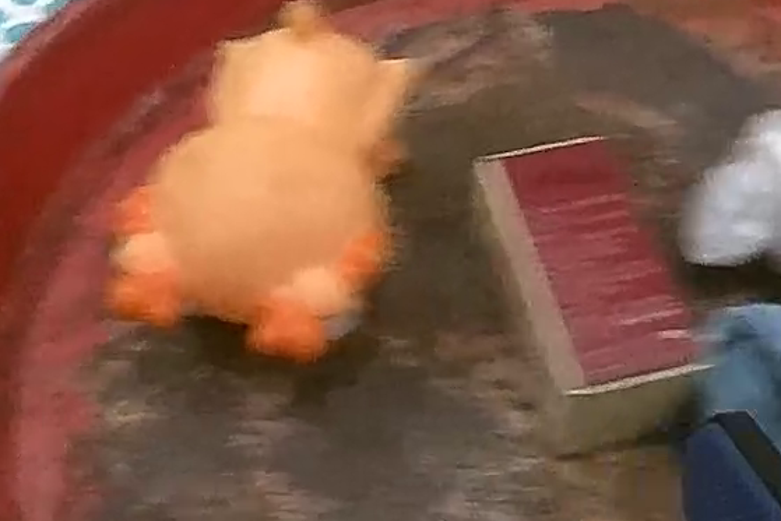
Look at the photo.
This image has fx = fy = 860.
the orange toy duck at (x=271, y=204) camera depth: 17.2cm
the dark-red box at (x=600, y=267) camera depth: 16.6cm
the orange toy duck at (x=271, y=204) aperture needed: 5.1cm
3D dist the orange toy duck at (x=271, y=204) to the dark-red box at (x=600, y=267): 6.7cm
